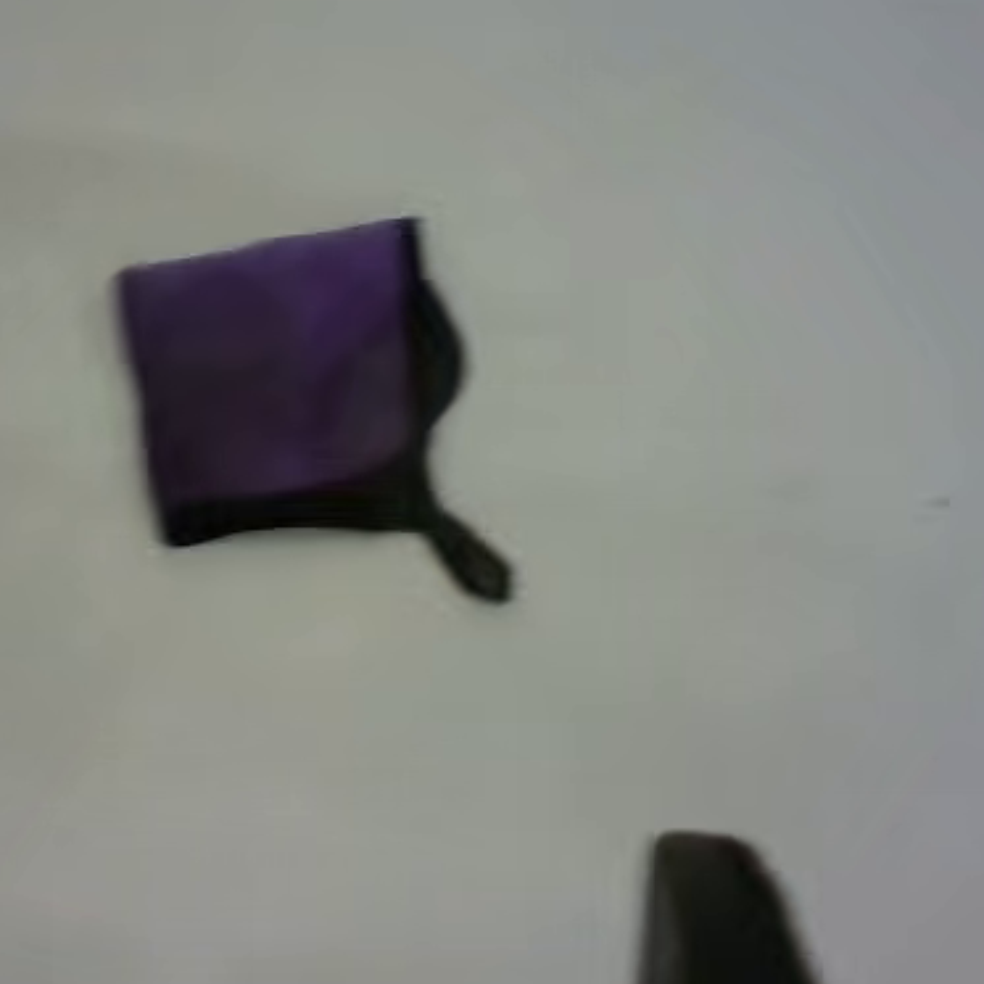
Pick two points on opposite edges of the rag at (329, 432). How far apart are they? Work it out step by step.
Actual span ≈ 11.1 cm
Endpoints: (147, 468), (447, 409)
Apparent span = √((447 - 147)² + (468 - 409)²) = 306 px
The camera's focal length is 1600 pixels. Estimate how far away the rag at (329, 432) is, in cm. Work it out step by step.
Distance from the camera = focal length · actual span / apparent span = 1600 · 11.1 / 306 = 58.0 cm
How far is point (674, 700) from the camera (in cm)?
53.4
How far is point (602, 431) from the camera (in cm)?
58.6
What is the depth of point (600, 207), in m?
0.639
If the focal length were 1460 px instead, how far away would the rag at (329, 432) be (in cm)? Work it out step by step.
Distance from the camera = focal length · actual span / apparent span = 1460 · 11.1 / 306 = 53.0 cm
